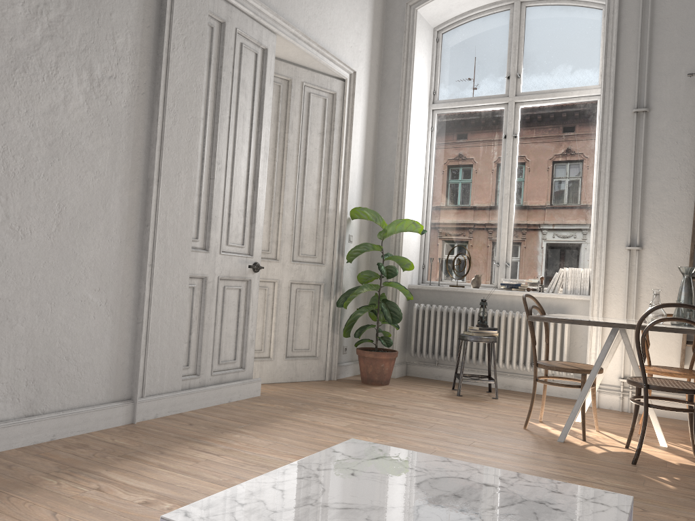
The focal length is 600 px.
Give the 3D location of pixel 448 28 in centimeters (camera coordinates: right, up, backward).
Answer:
(109, 255, -647)

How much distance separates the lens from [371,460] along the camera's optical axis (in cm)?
176

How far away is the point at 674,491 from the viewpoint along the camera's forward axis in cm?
293

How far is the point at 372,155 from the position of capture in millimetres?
6181

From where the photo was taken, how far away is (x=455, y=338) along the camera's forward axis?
5.82 meters

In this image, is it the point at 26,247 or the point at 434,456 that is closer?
the point at 434,456

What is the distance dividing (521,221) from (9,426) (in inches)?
186

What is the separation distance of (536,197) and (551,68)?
4.23 feet

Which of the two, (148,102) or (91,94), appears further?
(148,102)

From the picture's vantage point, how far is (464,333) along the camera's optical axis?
543 centimetres

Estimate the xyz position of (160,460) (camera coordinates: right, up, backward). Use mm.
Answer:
(-897, -937, -2886)

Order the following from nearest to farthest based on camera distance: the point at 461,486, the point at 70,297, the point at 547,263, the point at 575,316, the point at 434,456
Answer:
the point at 461,486 → the point at 434,456 → the point at 70,297 → the point at 575,316 → the point at 547,263

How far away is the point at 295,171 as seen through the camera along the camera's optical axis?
17.5ft

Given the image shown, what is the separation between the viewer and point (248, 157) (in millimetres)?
4509

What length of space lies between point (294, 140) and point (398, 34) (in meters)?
1.85

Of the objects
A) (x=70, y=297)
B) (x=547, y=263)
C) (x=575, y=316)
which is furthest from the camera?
(x=547, y=263)

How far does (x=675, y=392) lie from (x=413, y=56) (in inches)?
163

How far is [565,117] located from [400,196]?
1.77 m

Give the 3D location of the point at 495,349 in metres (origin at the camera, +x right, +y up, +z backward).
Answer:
(1.38, -0.78, -5.63)

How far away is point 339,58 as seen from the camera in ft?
17.8

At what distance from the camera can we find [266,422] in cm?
378

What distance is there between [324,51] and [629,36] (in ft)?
8.58

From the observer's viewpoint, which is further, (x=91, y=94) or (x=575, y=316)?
(x=575, y=316)
